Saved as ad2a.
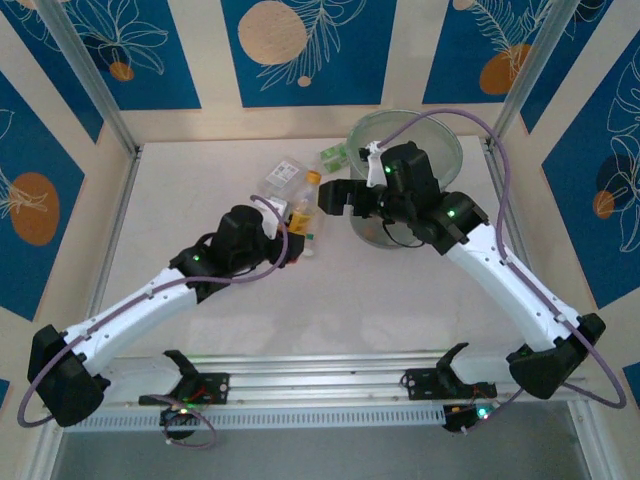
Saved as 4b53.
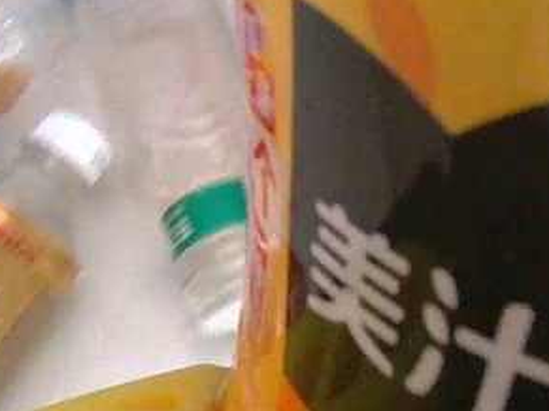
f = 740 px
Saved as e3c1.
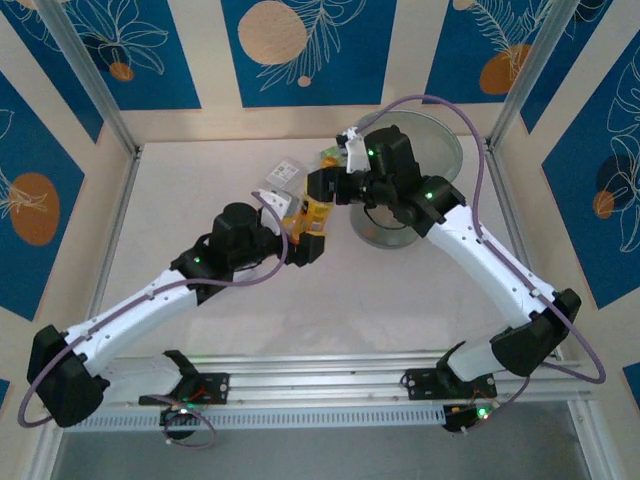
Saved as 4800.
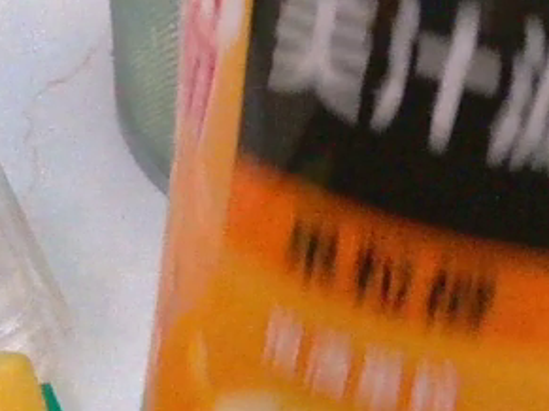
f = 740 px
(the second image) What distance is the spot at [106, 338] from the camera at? 0.313 metres
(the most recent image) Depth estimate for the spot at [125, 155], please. 0.429 metres
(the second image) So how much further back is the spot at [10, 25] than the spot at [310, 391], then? 0.249 metres
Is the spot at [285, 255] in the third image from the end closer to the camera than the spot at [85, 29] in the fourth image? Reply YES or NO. YES
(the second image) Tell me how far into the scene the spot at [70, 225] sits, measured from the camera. 0.328 metres
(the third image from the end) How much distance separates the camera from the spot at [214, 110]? 0.302 metres
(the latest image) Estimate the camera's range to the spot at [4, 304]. 0.370 metres
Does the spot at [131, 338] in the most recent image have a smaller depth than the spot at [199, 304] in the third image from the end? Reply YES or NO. NO
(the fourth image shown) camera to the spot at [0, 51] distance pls 0.456 metres
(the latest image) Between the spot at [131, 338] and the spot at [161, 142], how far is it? 0.094 metres
